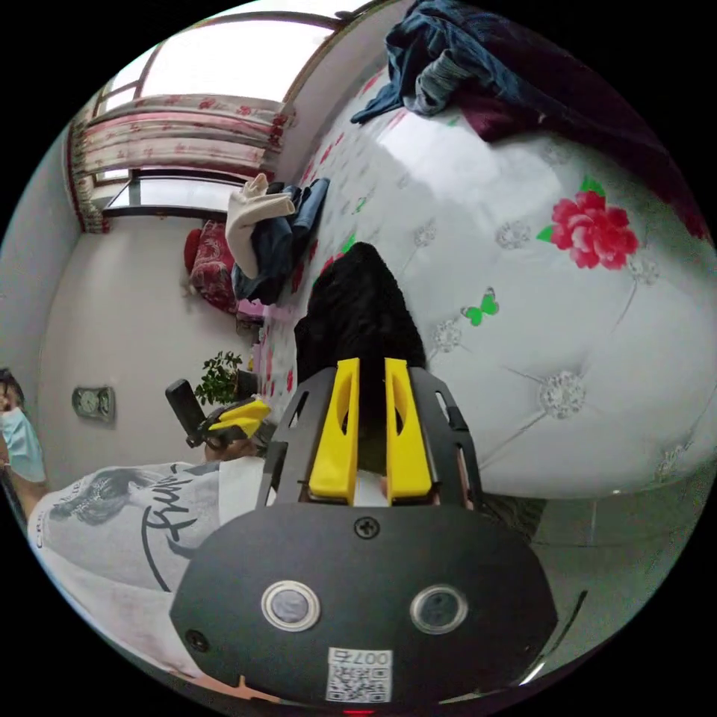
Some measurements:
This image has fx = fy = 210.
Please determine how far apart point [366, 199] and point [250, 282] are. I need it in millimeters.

distance from point [366, 199] to point [250, 282] is roughly 754 millimeters

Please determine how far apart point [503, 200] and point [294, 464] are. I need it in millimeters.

distance from point [503, 200] to point [294, 464] is roughly 250 millimeters

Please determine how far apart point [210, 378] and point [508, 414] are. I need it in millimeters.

distance from point [210, 378] to point [508, 414] is roughly 1483 millimeters

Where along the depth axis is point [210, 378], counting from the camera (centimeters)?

From where the picture was taken, point [210, 378] is about 115.2 centimeters away.

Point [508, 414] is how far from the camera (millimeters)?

From the lens, point [508, 414] is about 135 millimeters away.

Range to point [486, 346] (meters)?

Point [486, 346] has a depth from the camera of 0.155 meters.

